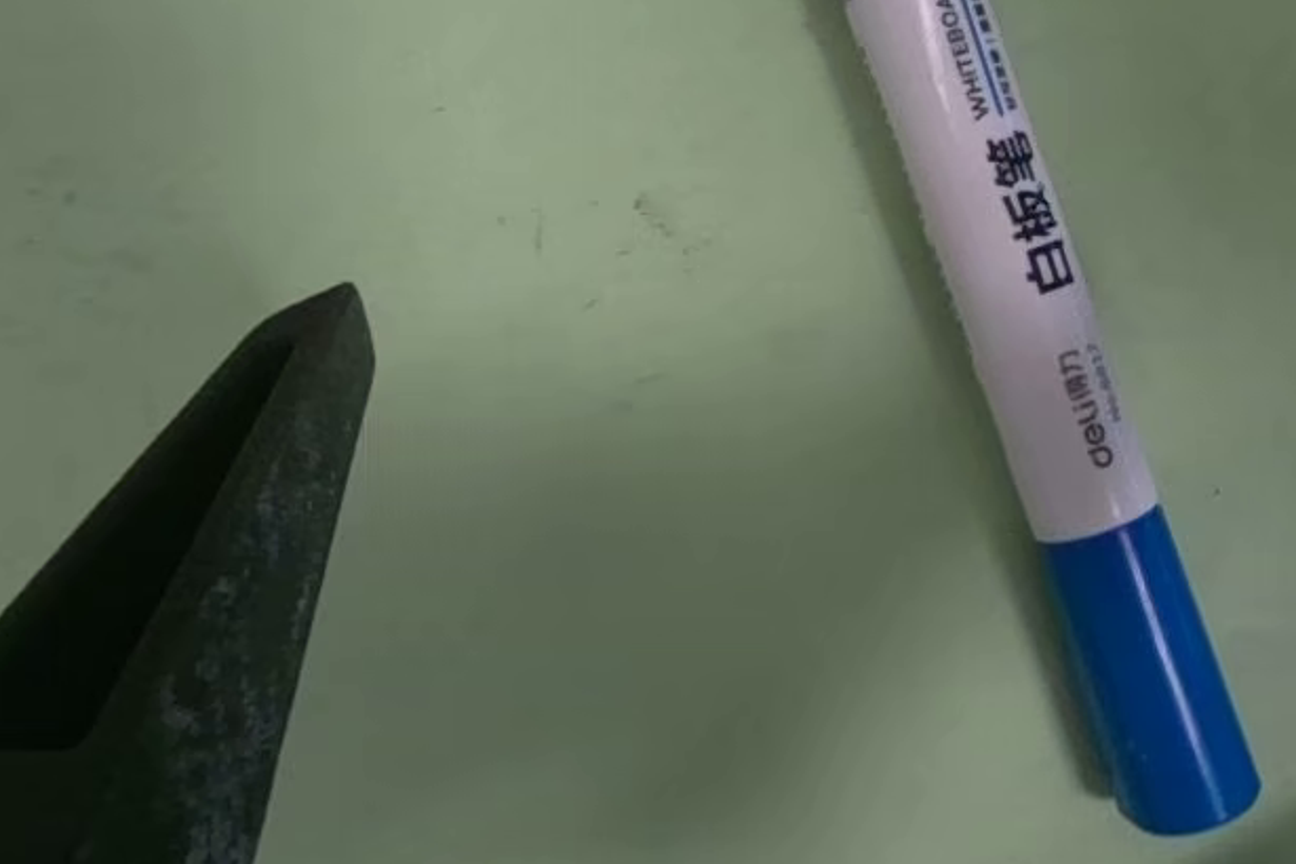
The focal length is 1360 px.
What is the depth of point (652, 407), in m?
0.170
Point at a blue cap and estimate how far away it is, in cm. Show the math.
Pixel: (1155, 700)
Endpoints: (1099, 534), (1201, 829)
Apparent size = √((1201 − 1099)² + (829 − 534)²) = 312 px
Real size ≈ 3.8 cm
Distance = focal length × real size ÷ apparent size = 1360 × 3.8 ÷ 312 = 16.6 cm
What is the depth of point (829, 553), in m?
0.171
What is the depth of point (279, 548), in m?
0.098
